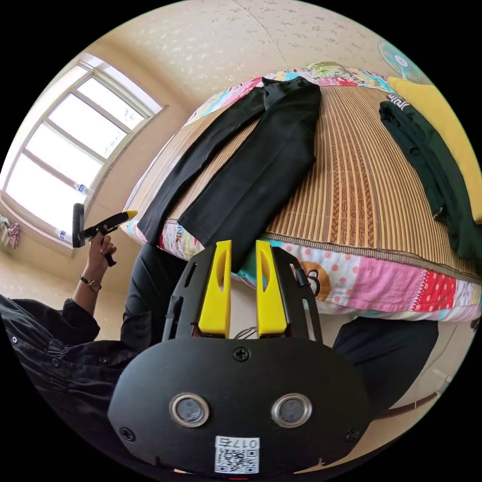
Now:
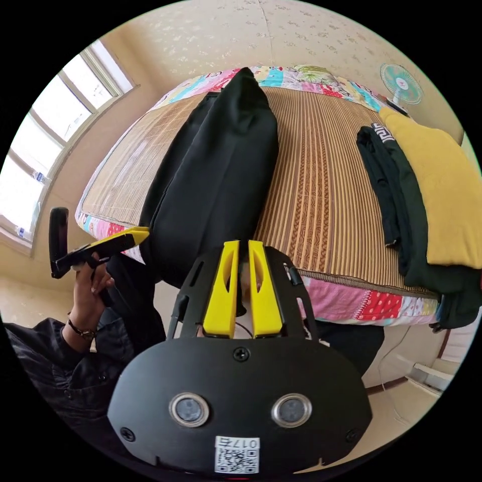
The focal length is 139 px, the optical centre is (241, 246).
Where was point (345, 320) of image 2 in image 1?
[400, 313]
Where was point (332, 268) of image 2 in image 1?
[383, 242]
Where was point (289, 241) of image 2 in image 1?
[331, 217]
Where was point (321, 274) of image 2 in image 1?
[371, 251]
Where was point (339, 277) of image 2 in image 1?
[392, 253]
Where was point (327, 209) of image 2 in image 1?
[366, 182]
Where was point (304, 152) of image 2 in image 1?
[332, 135]
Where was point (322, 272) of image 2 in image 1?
[372, 248]
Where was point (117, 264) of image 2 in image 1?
[156, 259]
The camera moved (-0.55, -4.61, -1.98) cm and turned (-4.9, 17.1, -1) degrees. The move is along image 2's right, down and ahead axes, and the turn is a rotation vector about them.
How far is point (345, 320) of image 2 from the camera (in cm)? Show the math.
In image 1: (400, 313)
Lens distortion: too large to triangulate
Estimated depth ~ 18.1 cm
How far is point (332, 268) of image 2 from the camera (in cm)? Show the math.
In image 1: (383, 242)
Lens distortion: too large to triangulate
Estimated depth ~ 18.3 cm
